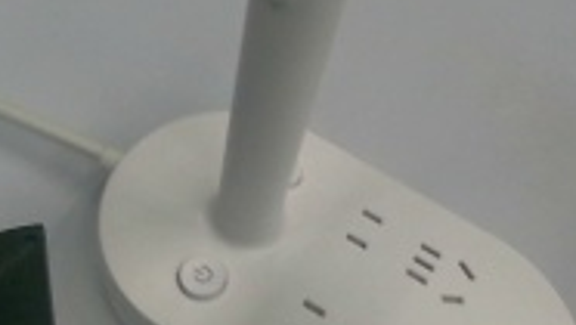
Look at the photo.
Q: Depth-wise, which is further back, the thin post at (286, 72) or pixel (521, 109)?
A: Pixel (521, 109).
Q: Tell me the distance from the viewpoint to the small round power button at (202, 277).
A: 9 inches.
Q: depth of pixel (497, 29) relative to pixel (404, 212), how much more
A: 5 inches.
